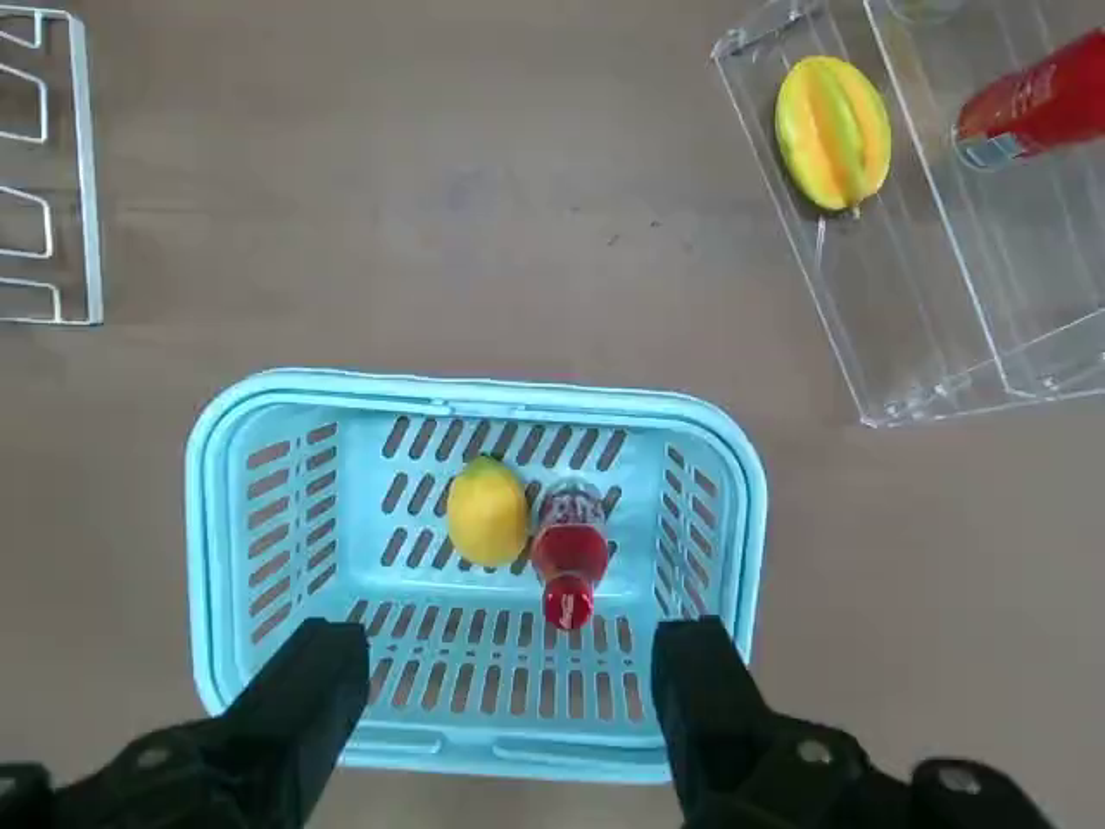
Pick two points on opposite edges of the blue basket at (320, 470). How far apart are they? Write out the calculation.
Actual span ≈ 31.9 cm
Edge pixels: (189, 558), (755, 595)
Span in pixels = √((755 − 189)² + (595 − 558)²) = 567 px
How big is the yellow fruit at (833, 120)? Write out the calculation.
Actual span ≈ 9.9 cm
Edge pixels: (833, 57), (833, 209)
Span in pixels = 209 − 57 = 152 px
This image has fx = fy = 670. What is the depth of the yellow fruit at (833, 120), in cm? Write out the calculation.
Depth = focal length × actual span ÷ span in pixels = 670 × 9.9 ÷ 152 = 43.6 cm
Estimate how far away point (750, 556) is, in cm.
37.2
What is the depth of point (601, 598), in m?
0.559
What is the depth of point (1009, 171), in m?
0.502
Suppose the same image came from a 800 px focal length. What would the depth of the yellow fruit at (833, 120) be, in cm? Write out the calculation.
Depth = focal length × actual span ÷ span in pixels = 800 × 9.9 ÷ 152 = 52.1 cm
